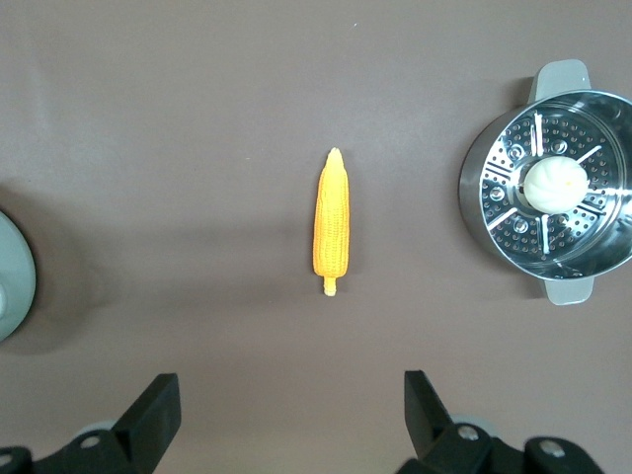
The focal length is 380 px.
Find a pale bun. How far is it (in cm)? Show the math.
Location: (554, 181)
Endpoints: (537, 163), (573, 207)
Size in the image = sqrt((573 - 537)^2 + (207 - 163)^2) = 57 px
Real size: about 7.6 cm
Distance = focal length * real size / size in the image = 380 * 7.6 / 57 = 50.7 cm
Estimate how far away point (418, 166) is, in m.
0.548
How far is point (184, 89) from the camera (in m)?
0.540
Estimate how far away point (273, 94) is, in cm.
53.8
